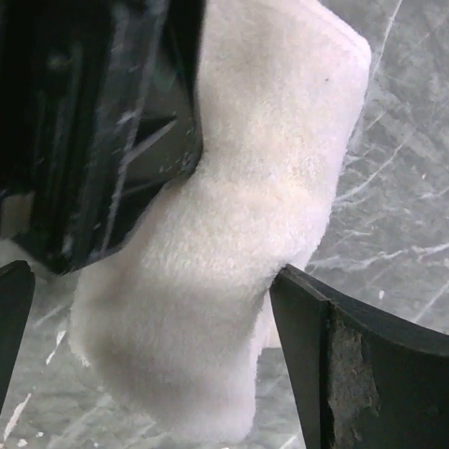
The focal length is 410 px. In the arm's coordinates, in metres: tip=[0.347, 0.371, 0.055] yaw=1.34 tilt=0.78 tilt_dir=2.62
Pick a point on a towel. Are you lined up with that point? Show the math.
Towel: at (171, 331)
Going straight down, the gripper lands at: (150, 273)
Offset right in the picture ≈ 0.003 m
Offset up in the picture ≈ -0.016 m
Picture right, in the arm's axes = (cos(yaw), sin(yaw)) = (cos(1.34), sin(1.34)) = (0.229, 0.973)
Picture up, in the arm's axes = (-sin(yaw), cos(yaw)) = (-0.973, 0.229)
Move = offset right * picture right + offset up * picture up = 0.003 * (0.229, 0.973) + (-0.016) * (-0.973, 0.229) = (0.016, -0.001) m
Target = tip + move = (0.347, 0.371) + (0.016, -0.001) = (0.363, 0.370) m
Distance to move = sqrt(0.016^2 + (-0.001)^2) = 0.016 m
Lined up (within 0.02 m)? 0.016 < 0.02, so yes
